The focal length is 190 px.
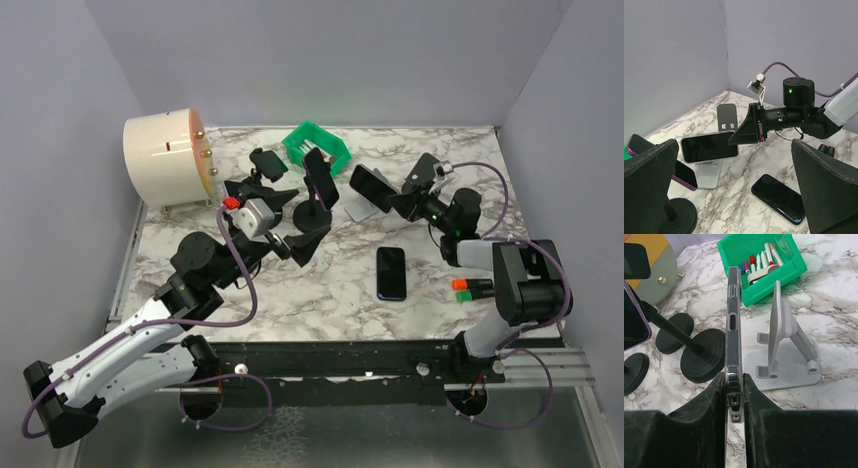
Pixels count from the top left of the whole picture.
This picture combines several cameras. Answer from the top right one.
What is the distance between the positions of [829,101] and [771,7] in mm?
490

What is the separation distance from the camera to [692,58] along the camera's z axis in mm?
800

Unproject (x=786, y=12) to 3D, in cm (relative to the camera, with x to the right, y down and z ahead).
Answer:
(16.8, -38.4, 69.9)

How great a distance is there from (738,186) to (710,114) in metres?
0.394

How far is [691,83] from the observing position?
0.838 metres

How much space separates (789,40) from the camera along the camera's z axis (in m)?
0.744

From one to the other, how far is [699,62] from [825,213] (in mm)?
830

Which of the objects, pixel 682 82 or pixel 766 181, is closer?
pixel 766 181

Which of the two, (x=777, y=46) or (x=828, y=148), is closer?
(x=828, y=148)

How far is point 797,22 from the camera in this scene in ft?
2.277

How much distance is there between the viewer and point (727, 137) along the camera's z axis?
51.0 centimetres

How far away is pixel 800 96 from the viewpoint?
1.430 feet

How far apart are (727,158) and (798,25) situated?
1.772 ft

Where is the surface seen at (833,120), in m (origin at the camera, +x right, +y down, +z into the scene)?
(0.201, 0.007, 0.411)

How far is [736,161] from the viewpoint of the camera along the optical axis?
2.033ft

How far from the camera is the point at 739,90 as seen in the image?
1028 millimetres

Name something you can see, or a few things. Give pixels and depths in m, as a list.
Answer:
- phone (708,147): 0.509 m

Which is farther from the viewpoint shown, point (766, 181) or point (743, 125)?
point (766, 181)
